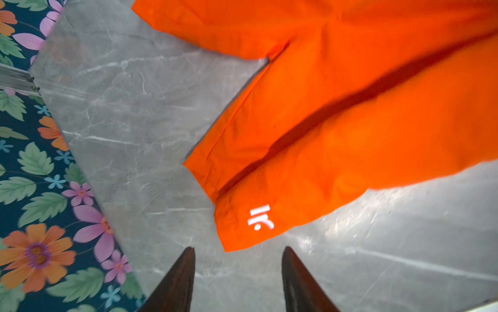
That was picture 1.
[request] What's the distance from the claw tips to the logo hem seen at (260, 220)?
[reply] 11.9 cm
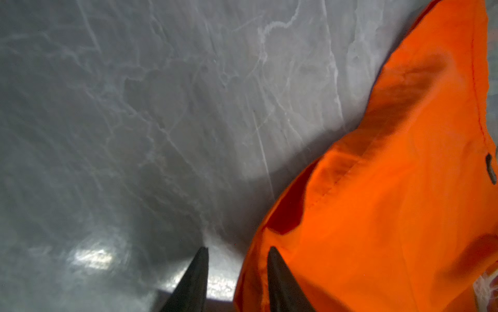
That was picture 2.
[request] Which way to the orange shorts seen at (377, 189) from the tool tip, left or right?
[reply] Right
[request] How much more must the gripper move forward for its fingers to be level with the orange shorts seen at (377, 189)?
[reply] 5.5 cm
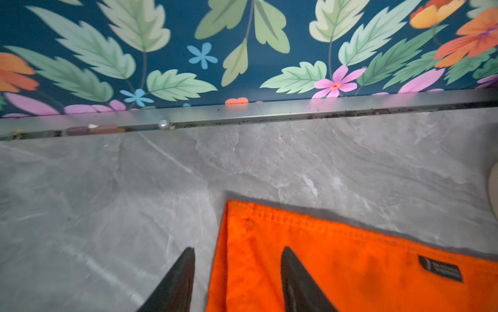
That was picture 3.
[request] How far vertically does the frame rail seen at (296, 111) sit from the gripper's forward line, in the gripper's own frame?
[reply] 3.5 cm up
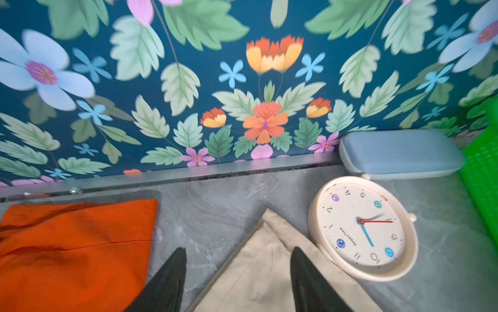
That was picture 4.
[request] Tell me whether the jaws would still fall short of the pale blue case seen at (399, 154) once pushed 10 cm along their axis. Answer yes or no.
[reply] Yes
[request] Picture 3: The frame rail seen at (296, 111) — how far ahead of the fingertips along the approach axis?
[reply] 17.7 cm
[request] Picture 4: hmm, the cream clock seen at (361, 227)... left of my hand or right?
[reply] Right
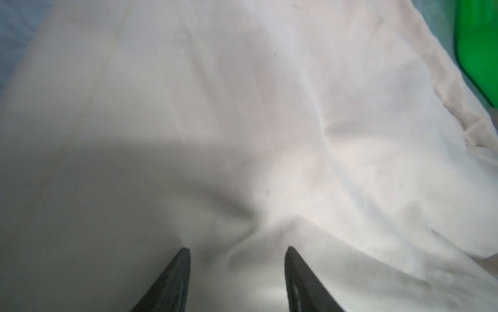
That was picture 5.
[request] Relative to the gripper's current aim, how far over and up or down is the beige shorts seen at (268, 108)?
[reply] 2.2 cm to the right and 6.3 cm up
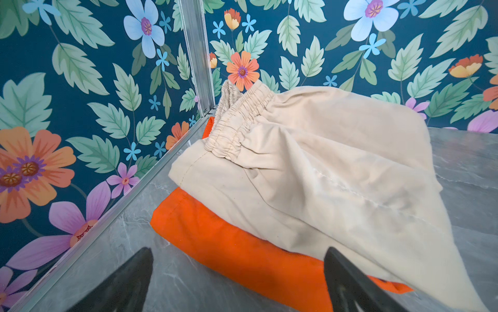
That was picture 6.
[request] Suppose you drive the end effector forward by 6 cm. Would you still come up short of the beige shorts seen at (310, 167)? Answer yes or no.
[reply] Yes
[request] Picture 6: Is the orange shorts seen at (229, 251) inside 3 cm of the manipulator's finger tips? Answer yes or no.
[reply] No
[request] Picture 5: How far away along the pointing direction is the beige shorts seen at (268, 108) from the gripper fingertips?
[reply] 5.9 cm
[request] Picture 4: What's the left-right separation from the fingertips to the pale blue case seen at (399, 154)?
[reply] 26.1 cm to the right
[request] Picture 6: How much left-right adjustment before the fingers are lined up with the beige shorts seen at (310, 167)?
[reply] 7.0 cm to the right
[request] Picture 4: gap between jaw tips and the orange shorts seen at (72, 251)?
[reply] 27.1 cm
